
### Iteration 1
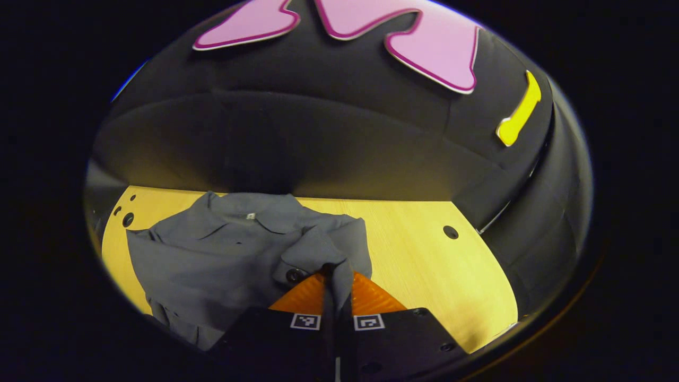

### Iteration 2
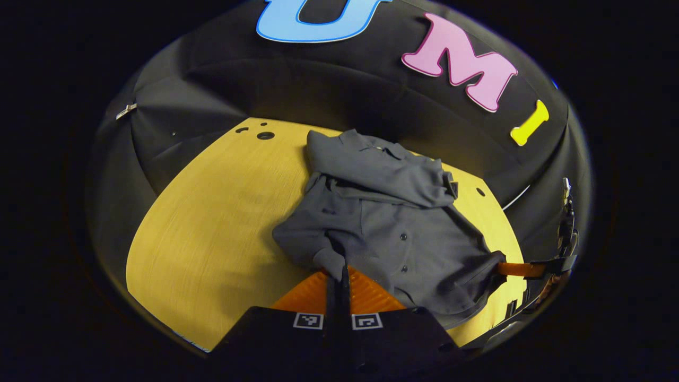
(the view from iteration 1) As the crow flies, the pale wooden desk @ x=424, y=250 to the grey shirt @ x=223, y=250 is 14.4 in.

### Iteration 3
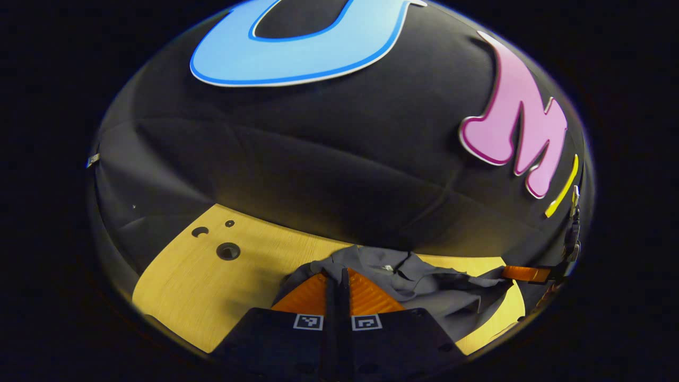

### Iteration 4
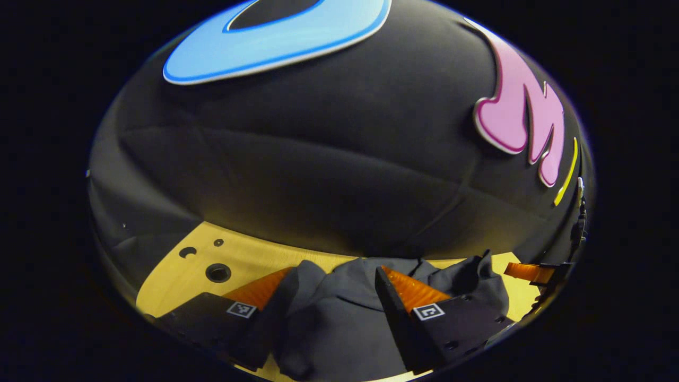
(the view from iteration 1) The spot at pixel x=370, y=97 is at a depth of 6.3 in.
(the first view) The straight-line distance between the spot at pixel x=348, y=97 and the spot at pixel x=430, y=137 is 5.7 in.
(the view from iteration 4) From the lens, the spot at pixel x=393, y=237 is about 10.2 in away.
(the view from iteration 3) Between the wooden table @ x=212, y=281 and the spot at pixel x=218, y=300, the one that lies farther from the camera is the wooden table @ x=212, y=281.
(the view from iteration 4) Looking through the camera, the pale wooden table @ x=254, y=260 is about 11.0 in away.
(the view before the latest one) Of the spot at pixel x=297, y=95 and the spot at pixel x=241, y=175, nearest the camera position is the spot at pixel x=297, y=95.
